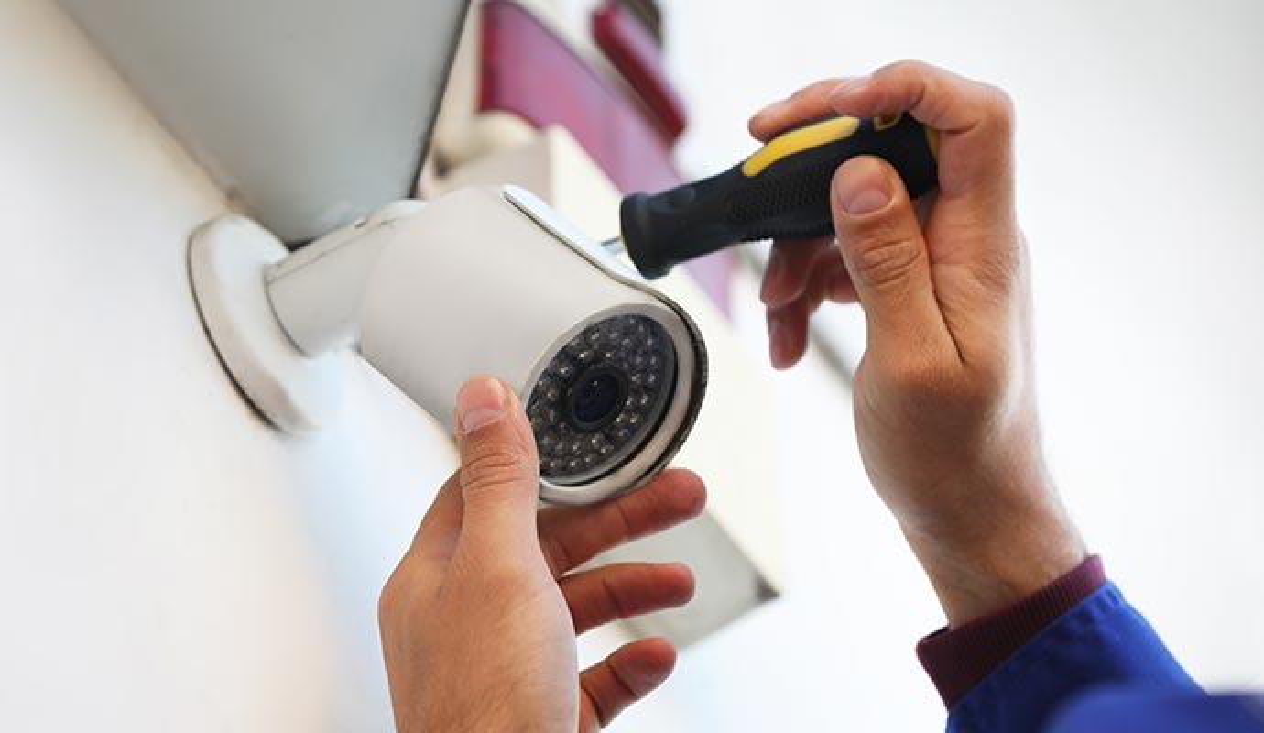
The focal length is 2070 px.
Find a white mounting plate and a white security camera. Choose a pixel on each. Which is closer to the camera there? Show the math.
White mounting plate: at (257, 327), depth ≈ 64.6 cm
White security camera: at (464, 327), depth ≈ 57.6 cm
Compare the depths: 57.6 < 64.6
Answer: white security camera
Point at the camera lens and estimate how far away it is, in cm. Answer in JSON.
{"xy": [601, 398], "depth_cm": 60.4}
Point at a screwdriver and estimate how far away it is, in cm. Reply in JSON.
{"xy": [768, 191], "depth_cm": 60.8}
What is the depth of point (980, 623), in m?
0.669
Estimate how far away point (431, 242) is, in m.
0.594
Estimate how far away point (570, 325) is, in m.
0.564
